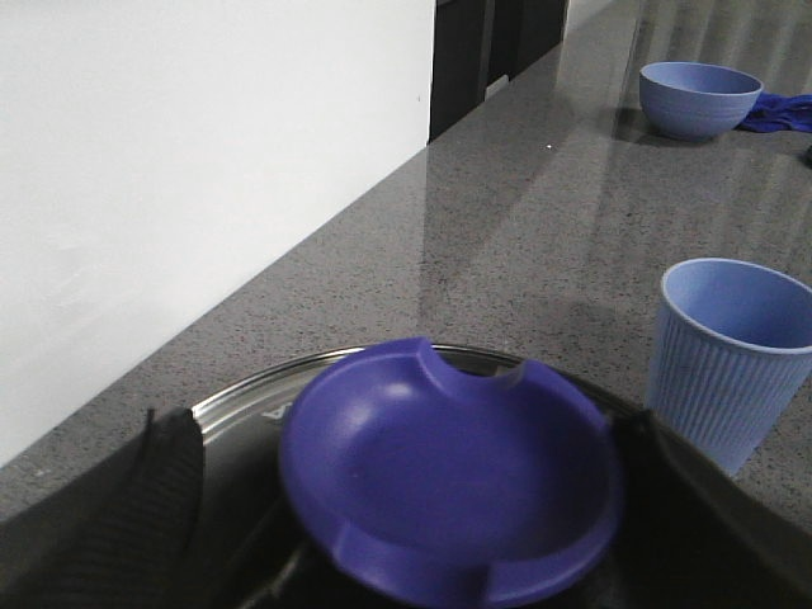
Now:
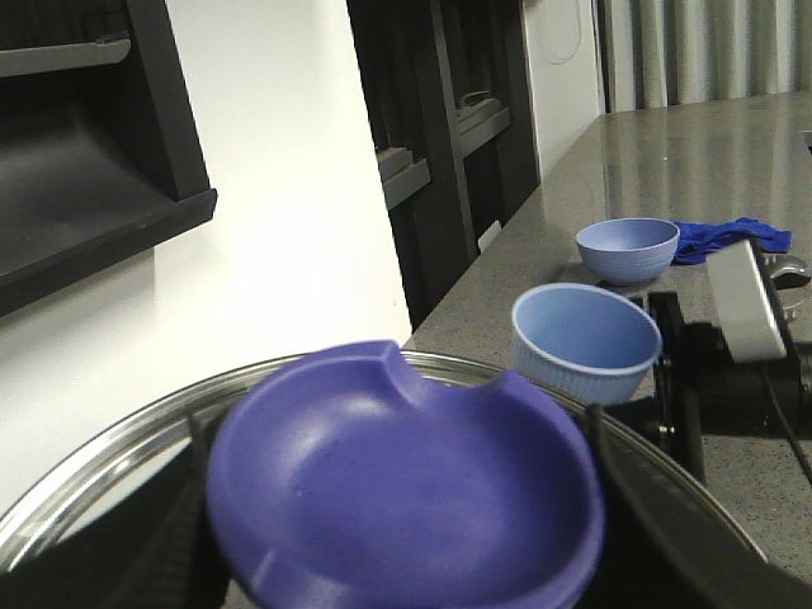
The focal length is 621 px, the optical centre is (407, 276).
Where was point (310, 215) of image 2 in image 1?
out of view
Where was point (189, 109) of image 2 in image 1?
out of view
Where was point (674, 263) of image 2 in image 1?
[738, 127]
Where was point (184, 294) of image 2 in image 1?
out of view
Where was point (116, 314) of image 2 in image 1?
out of view
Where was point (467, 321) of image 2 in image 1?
[494, 142]
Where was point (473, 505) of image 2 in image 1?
moved
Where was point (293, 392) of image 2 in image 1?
on the gripper
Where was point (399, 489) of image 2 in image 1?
moved
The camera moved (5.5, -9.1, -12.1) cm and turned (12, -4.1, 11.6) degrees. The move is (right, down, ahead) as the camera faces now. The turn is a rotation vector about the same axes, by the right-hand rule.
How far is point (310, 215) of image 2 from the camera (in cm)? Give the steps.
In image 1: out of view, so can't triangulate
Estimated depth: about 66.7 cm
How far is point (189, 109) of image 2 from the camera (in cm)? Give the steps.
In image 1: out of view, so can't triangulate
Estimated depth: about 42.7 cm
